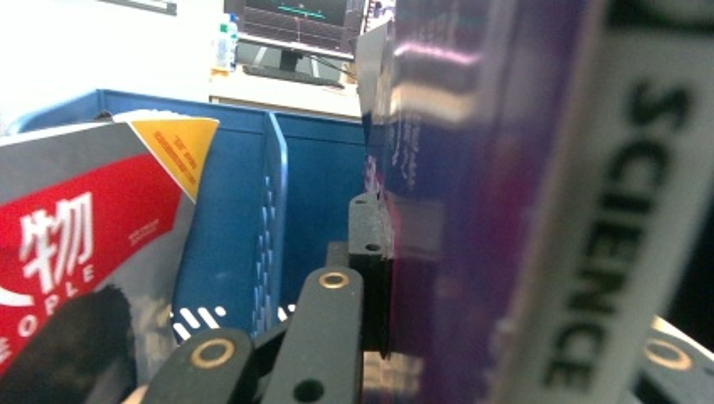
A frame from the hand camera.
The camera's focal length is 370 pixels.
[request] Is pixel (31, 324) farther from the camera than pixel (69, 98), or is it the other way around? Answer in JSON.
[reply] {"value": "pixel (69, 98)"}
[request] Which one is deeper in the image, pixel (128, 382) or pixel (248, 305)? Answer in JSON.
[reply] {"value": "pixel (248, 305)"}
[request] what is distance of pixel (44, 270) to the camera
Report lengths in cm. Answer in JSON.
[reply] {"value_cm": 11.1}
